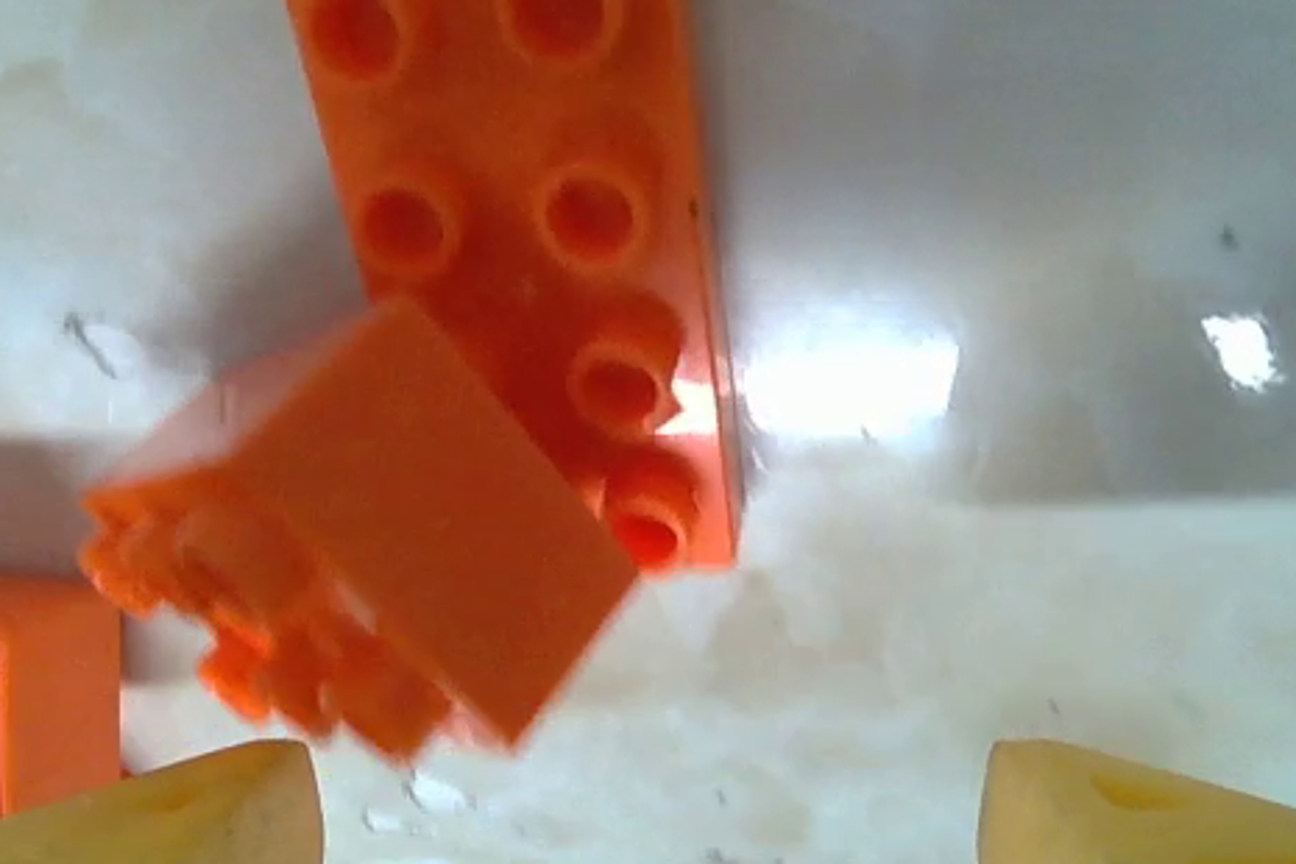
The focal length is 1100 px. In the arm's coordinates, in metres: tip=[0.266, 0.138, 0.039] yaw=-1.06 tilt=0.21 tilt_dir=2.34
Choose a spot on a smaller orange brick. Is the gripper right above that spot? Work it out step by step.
Smaller orange brick: at (380, 519)
Spot straight below the gripper: (707, 561)
Gap right in the image ≈ -0.020 m
Gap up in the image ≈ 0.028 m
Image right, in the arm's axes = (cos(yaw), sin(yaw)) = (cos(-1.06), sin(-1.06)) = (0.489, -0.872)
Image up, in the arm's axes = (-sin(yaw), cos(yaw)) = (0.872, 0.489)
Move = gap right × image right + gap up × image up = -0.020 × (0.489, -0.872) + 0.028 × (0.872, 0.489) = (0.015, 0.031) m
Target = tip + move = (0.266, 0.138) + (0.015, 0.031) = (0.281, 0.169) m
Length of the move = √(0.015² + 0.031²) = 0.034 m
Lined up (within 0.02 m)? 0.034 ≥ 0.02, so no
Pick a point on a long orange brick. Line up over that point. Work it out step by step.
Long orange brick: at (519, 202)
Spot straight below the gripper: (707, 561)
Gap right in the image ≈ -0.015 m
Gap up in the image ≈ 0.045 m
Image right, in the arm's axes = (cos(yaw), sin(yaw)) = (cos(-1.06), sin(-1.06)) = (0.489, -0.872)
Image up, in the arm's axes = (-sin(yaw), cos(yaw)) = (0.872, 0.489)
Move = gap right × image right + gap up × image up = -0.015 × (0.489, -0.872) + 0.045 × (0.872, 0.489) = (0.032, 0.035) m
Target = tip + move = (0.266, 0.138) + (0.032, 0.035) = (0.298, 0.173) m
Length of the move = √(0.032² + 0.035²) = 0.047 m
Lined up to begin with (within 0.02 m)? 0.047 ≥ 0.02, so no
